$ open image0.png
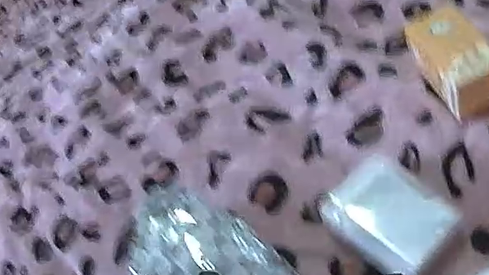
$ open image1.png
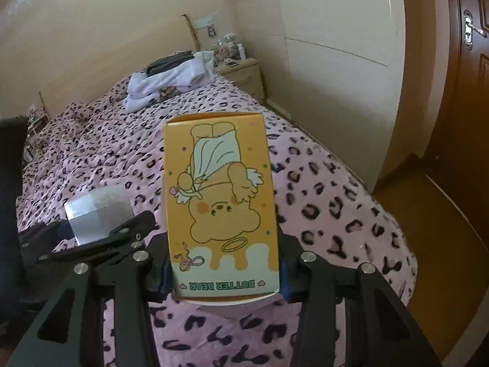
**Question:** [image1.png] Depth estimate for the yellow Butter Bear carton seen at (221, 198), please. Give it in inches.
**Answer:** 3.2

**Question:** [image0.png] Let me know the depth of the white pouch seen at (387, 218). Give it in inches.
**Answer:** 12.6

